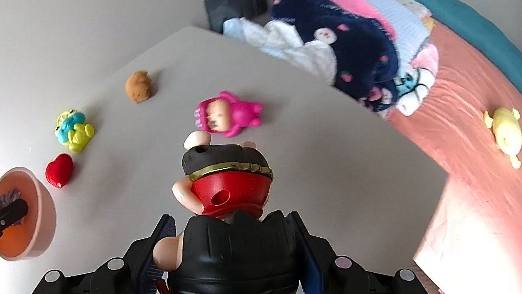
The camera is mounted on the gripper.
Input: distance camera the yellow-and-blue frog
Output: approx. 270mm
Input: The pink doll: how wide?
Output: approx. 39mm
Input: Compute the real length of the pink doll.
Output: approx. 63mm
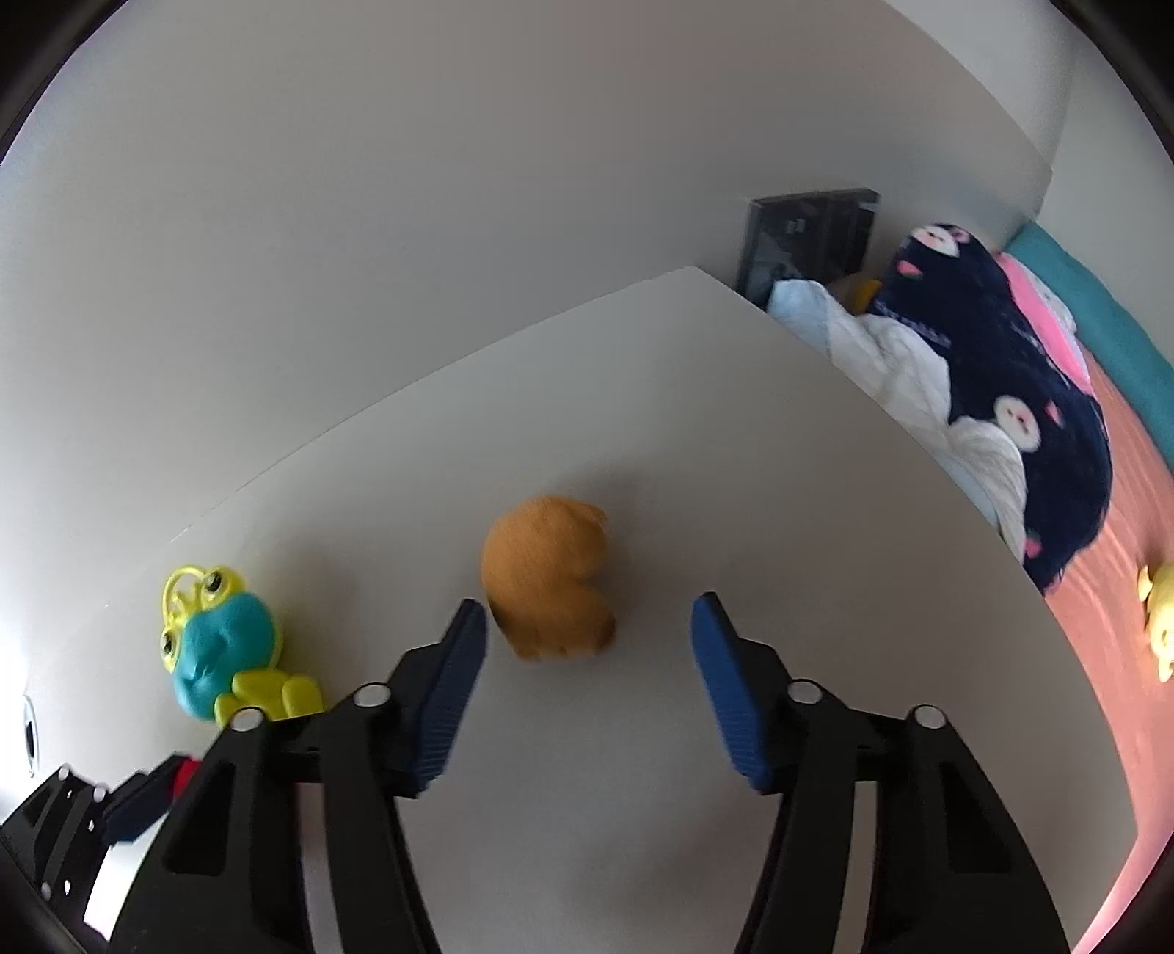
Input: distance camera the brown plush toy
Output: approx. 114mm
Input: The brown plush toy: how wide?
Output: approx. 31mm
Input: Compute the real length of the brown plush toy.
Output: approx. 43mm
